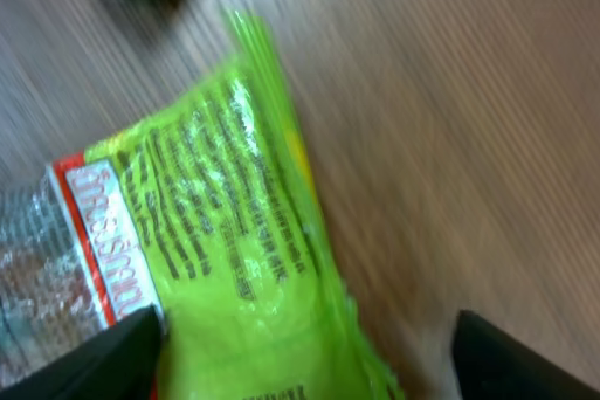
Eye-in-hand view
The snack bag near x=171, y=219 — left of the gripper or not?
yes

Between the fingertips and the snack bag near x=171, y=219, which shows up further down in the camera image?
the fingertips

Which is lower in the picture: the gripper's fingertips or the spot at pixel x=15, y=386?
the spot at pixel x=15, y=386

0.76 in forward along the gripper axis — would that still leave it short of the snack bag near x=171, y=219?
no

